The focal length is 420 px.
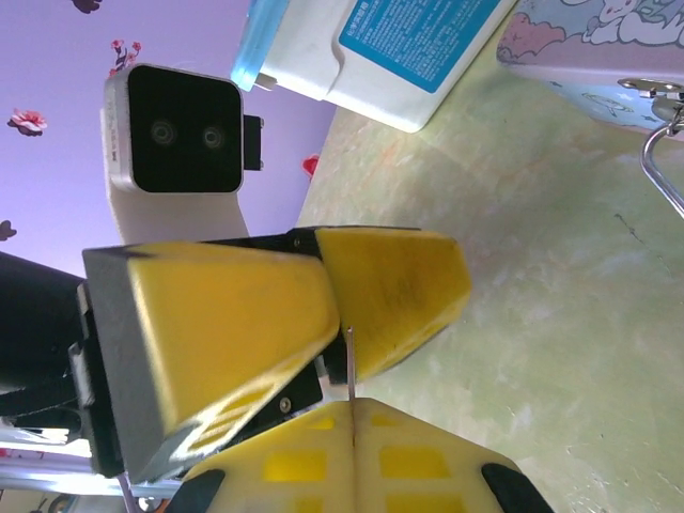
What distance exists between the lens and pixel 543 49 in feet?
0.586

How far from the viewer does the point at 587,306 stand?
20.6 cm

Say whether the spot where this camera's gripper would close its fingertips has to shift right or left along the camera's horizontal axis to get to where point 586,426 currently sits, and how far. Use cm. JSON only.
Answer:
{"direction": "right", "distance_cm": 10.9}

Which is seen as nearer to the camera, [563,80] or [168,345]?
[168,345]

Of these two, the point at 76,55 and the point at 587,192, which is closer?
the point at 587,192

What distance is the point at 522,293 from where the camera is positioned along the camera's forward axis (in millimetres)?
245

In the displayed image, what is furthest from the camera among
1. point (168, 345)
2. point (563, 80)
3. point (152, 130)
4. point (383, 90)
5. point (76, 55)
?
point (76, 55)

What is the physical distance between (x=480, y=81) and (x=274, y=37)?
171 mm

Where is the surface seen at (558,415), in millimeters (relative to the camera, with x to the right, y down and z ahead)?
(105, 78, 203)

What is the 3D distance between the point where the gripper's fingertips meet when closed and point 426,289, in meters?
0.044

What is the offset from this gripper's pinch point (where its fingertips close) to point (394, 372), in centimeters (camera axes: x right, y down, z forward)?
(3.8, 5.5, 23.8)

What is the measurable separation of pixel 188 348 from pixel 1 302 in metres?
0.136

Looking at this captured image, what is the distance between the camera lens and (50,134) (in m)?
0.615

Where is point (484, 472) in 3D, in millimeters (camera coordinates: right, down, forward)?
(21, 32, 61)

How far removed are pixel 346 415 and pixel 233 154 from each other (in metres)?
0.112

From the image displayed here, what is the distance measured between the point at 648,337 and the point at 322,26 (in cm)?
29.3

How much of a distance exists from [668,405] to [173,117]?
217 millimetres

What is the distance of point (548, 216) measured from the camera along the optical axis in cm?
24.4

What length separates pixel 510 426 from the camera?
0.224 m

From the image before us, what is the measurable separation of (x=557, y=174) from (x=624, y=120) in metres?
0.051

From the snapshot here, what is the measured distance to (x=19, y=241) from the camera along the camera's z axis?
24.31 inches

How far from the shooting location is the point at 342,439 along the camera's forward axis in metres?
0.072

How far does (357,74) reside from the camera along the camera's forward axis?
0.351 meters

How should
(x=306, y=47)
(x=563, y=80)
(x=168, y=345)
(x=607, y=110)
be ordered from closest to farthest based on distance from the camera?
(x=168, y=345)
(x=563, y=80)
(x=607, y=110)
(x=306, y=47)

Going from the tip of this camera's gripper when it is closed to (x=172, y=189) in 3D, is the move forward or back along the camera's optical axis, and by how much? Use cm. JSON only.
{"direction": "forward", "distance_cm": 5.2}

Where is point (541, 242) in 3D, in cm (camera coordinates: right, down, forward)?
(11.5, -0.9, 24.3)

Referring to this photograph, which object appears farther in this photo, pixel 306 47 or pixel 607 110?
pixel 306 47
